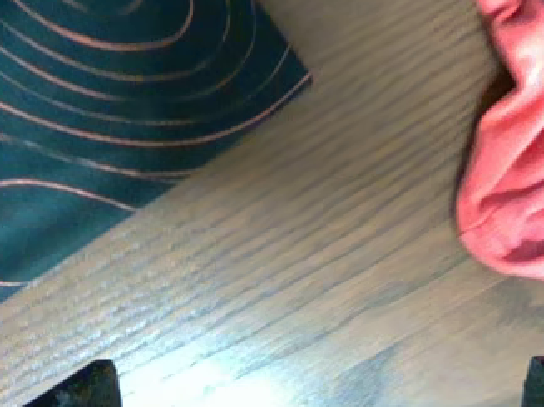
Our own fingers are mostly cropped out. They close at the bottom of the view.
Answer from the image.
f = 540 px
The remaining forward travel before the fingers are even with the navy garment at (44,55) is 12 cm.
Taken left-right from the claw, the navy garment at (44,55) is located 10 cm to the left.
According to the wrist camera, the navy garment at (44,55) sits relative to the claw's center line at 4 cm up.
